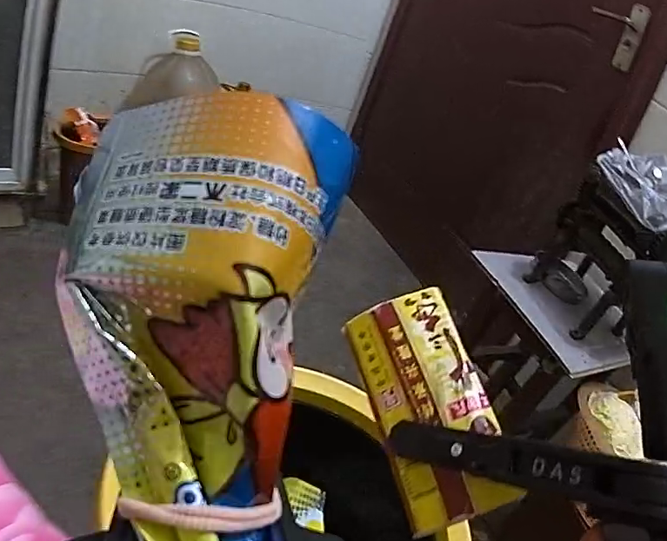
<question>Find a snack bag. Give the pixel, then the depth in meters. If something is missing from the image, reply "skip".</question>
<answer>200,312, 0.09 m</answer>
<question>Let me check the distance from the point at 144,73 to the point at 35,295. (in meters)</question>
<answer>0.96</answer>
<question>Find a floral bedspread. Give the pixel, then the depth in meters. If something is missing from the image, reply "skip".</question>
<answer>skip</answer>
